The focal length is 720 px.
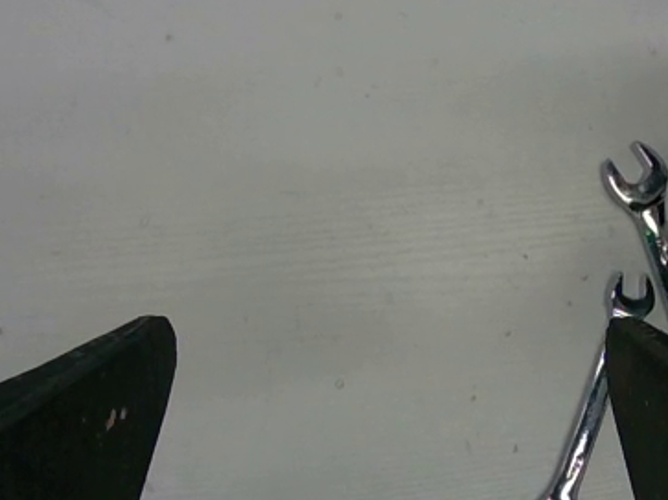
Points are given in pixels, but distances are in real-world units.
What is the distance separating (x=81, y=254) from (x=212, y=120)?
0.087m

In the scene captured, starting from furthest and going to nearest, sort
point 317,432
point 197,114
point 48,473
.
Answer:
point 197,114 → point 317,432 → point 48,473

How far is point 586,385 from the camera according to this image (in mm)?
344

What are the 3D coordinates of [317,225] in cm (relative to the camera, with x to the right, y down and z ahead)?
(-0.7, -1.2, 35.1)

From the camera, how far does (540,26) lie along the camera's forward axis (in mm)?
374

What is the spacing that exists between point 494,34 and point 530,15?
0.024 m

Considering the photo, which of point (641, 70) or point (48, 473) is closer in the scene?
point (48, 473)

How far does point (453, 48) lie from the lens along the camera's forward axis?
0.370 metres

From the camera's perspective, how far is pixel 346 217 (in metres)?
0.353

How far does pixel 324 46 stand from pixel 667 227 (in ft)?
0.655

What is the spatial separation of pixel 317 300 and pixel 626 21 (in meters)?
0.227

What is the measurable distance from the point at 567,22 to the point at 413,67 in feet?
0.295

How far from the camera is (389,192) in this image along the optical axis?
1.167 ft

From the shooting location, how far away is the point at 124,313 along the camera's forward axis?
0.341m

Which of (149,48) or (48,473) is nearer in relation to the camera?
(48,473)

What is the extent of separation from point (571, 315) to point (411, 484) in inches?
4.49

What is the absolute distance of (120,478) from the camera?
0.128 meters

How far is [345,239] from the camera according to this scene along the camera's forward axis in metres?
0.351

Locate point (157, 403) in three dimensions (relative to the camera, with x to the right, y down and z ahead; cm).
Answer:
(-3.4, 3.0, 14.6)

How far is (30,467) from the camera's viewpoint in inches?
3.93

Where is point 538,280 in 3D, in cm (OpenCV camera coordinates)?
(10.2, 1.5, 35.2)

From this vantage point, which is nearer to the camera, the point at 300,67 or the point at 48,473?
the point at 48,473

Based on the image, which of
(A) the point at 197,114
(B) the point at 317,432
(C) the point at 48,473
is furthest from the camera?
(A) the point at 197,114
